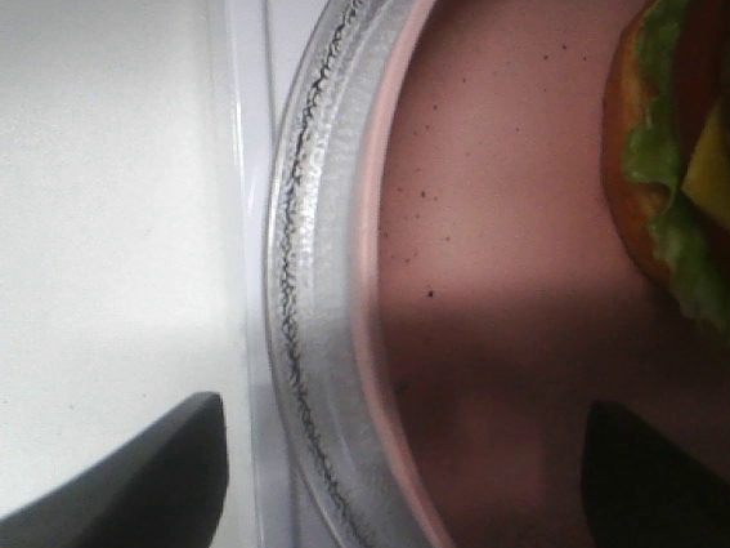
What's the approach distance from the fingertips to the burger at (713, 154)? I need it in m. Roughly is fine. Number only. 0.06
